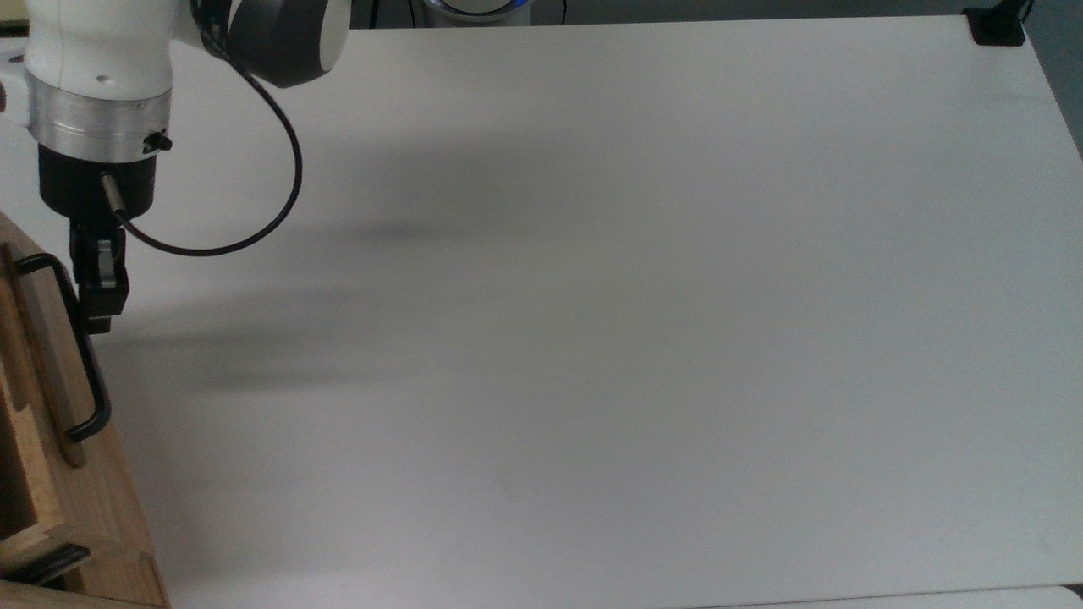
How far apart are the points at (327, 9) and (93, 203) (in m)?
0.21
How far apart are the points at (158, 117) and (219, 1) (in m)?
0.09
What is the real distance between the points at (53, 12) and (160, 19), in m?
0.06
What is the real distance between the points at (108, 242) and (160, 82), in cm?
13.0
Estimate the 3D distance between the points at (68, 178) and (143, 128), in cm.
6.4
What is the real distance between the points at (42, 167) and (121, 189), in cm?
5.0
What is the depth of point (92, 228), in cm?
54.0
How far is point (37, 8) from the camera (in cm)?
44.7
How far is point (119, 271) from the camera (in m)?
0.59
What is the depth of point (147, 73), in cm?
49.1
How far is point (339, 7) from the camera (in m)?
0.54
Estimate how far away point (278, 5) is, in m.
0.51
